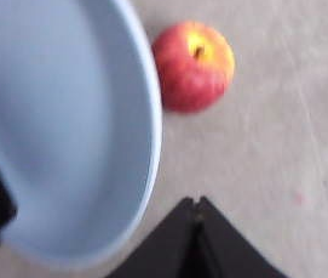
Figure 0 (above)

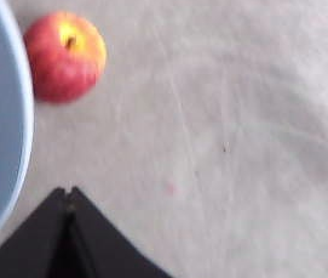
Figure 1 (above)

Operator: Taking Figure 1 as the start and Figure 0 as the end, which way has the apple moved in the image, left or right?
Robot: Right
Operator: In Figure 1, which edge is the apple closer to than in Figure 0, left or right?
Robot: Left
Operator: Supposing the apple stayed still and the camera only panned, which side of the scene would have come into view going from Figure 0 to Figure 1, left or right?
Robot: Right
